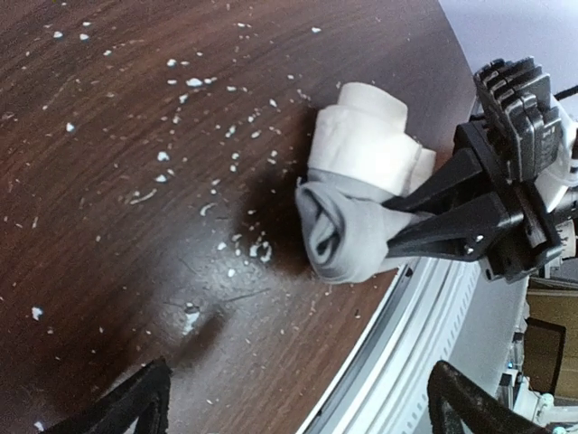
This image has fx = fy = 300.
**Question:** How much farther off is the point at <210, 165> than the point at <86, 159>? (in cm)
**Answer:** 3.5 cm

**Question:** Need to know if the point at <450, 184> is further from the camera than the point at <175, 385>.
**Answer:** yep

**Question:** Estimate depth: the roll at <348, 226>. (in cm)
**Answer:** 13.5 cm

